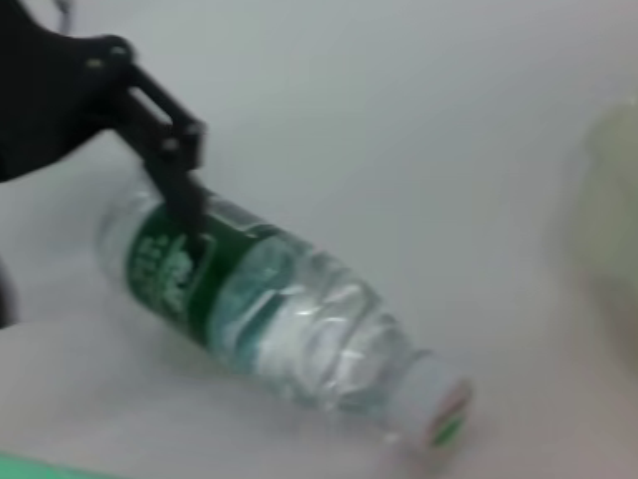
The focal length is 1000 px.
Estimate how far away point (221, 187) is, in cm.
52.9
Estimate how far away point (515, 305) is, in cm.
43.9
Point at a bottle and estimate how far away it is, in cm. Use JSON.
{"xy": [276, 308], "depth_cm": 38.9}
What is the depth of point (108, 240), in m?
0.45
